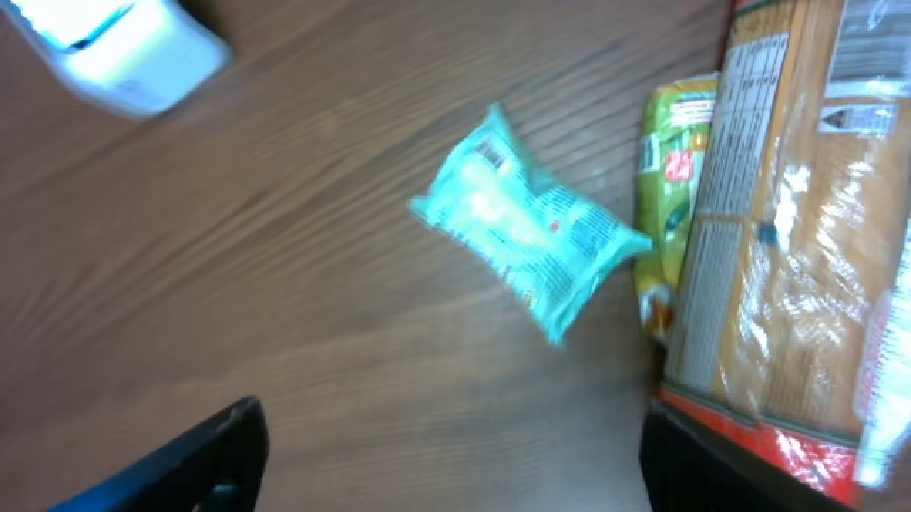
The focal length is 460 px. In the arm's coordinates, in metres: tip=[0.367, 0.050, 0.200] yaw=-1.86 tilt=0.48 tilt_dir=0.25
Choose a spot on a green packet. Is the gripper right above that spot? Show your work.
Green packet: at (681, 105)
Going straight down, the gripper lands at: (531, 310)
Error right in the image ~ 0.074 m
Error up in the image ~ 0.108 m
Image right, in the arm's axes = (cos(yaw), sin(yaw)) = (cos(-1.86), sin(-1.86)) = (-0.285, -0.958)
Image up, in the arm's axes = (-sin(yaw), cos(yaw)) = (0.958, -0.285)
Move = error right * image right + error up * image up = 0.074 * (-0.285, -0.958) + 0.108 * (0.958, -0.285) = (0.082, -0.102) m
Target = tip + move = (0.367, 0.050) + (0.082, -0.102) = (0.449, -0.052) m
Distance to move = sqrt(0.082**2 + (-0.102)**2) = 0.131 m
Lined up (within 0.02 m)? 0.131 >= 0.02, so no
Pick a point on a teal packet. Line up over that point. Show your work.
Teal packet: at (551, 241)
Going straight down, the gripper lands at: (531, 310)
Error right in the image ~ 0.011 m
Error up in the image ~ 0.040 m
Image right, in the arm's axes = (cos(yaw), sin(yaw)) = (cos(-1.86), sin(-1.86)) = (-0.285, -0.958)
Image up, in the arm's axes = (-sin(yaw), cos(yaw)) = (0.958, -0.285)
Move = error right * image right + error up * image up = 0.011 * (-0.285, -0.958) + 0.040 * (0.958, -0.285) = (0.035, -0.022) m
Target = tip + move = (0.367, 0.050) + (0.035, -0.022) = (0.402, 0.028) m
Distance to move = sqrt(0.035**2 + (-0.022)**2) = 0.041 m
Lined up before the move (within 0.02 m)? 0.041 >= 0.02, so no
